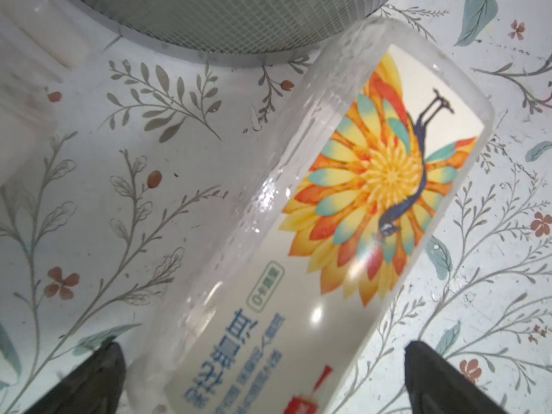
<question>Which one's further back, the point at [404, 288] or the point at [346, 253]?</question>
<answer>The point at [404, 288] is the farther one.</answer>
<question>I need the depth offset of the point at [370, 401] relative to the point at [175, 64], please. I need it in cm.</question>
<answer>Just about 2.6 centimeters.</answer>
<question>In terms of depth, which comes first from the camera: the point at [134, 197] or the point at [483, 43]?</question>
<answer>the point at [134, 197]</answer>
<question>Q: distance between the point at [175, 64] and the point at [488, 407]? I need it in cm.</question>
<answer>About 15.2 centimeters, straight-line.</answer>
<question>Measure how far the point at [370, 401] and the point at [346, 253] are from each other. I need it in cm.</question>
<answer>The distance is about 11.6 centimeters.</answer>
